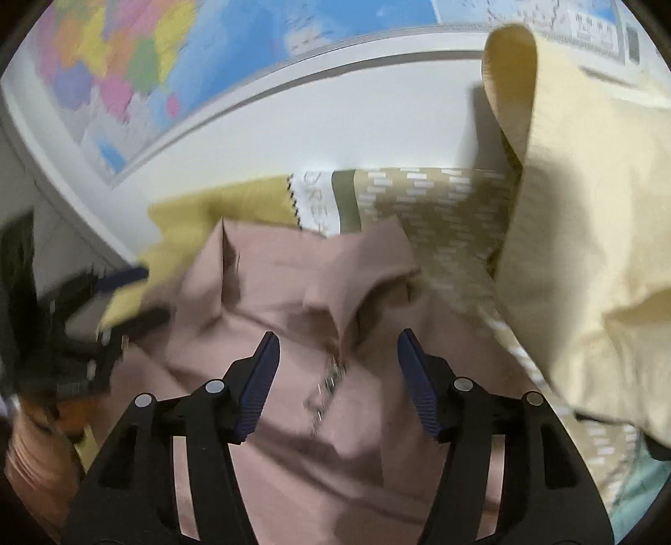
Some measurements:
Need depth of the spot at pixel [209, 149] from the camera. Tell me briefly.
About 273 millimeters.
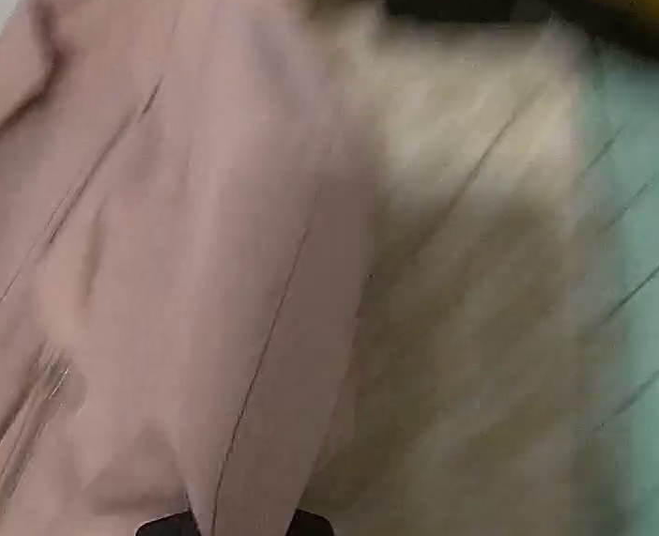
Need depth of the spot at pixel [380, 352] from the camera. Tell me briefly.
About 198 millimeters.
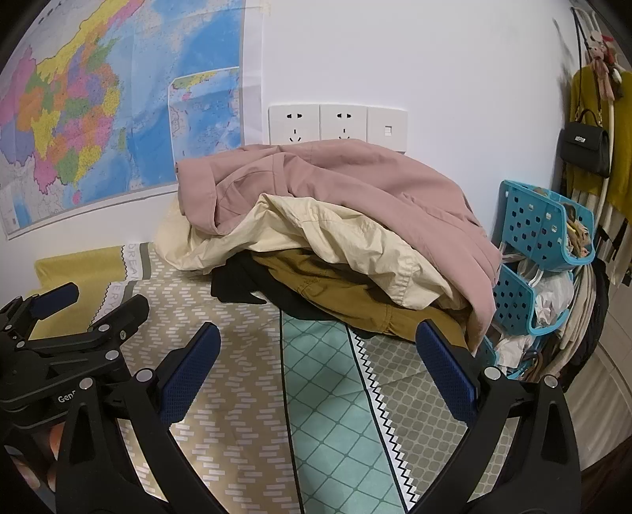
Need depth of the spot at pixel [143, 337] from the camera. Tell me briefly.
About 250 millimeters.
